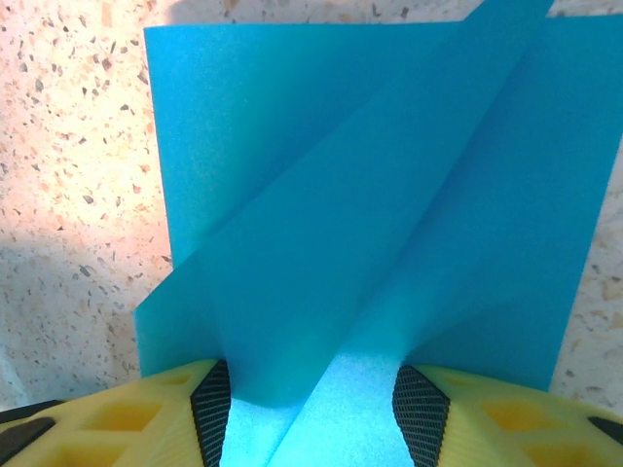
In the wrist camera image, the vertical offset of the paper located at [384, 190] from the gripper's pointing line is 4.7 cm up.
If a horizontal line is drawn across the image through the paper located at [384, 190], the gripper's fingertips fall below it.
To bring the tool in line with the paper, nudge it right.
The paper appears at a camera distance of 7.6 cm.
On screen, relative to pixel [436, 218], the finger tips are lower.
